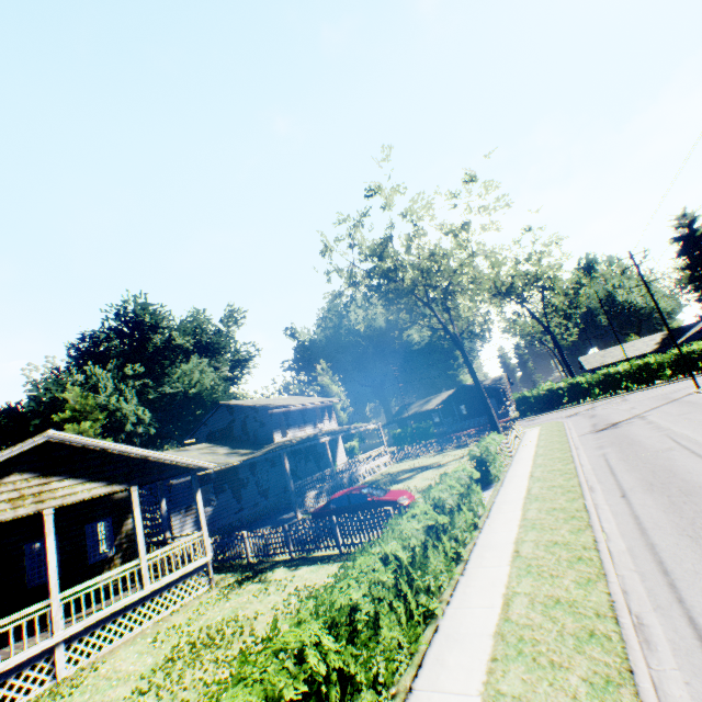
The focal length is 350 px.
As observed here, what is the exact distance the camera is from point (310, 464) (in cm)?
3281

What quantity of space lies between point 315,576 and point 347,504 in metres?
4.59

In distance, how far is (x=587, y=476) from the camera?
1395cm

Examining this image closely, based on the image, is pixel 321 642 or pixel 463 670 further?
pixel 463 670

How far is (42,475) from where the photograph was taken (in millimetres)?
10688

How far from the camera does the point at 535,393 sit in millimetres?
45000

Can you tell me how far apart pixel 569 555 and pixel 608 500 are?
408cm

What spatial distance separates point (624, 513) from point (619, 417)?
63.1 ft

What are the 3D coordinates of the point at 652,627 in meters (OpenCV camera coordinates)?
(4.74, 4.36, 5.52)

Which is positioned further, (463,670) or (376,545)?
(376,545)

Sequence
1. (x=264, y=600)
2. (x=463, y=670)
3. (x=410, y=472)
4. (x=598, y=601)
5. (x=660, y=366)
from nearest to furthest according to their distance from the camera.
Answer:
(x=463, y=670), (x=598, y=601), (x=264, y=600), (x=410, y=472), (x=660, y=366)

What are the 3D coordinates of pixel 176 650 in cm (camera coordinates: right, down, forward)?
(-465, 798, 934)

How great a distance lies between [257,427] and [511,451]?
2055cm

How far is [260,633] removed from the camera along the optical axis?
8.95 metres

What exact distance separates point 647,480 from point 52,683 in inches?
731

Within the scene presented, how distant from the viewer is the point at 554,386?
44250 millimetres

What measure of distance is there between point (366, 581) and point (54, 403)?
43940 millimetres

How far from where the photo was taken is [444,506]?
10148mm

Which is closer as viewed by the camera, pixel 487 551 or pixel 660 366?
pixel 487 551

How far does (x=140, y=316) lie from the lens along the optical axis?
46.0 metres

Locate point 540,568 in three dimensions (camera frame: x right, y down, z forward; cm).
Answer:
(429, 494, 796)

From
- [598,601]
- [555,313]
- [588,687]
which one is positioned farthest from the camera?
[555,313]

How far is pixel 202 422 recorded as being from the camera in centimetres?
3397
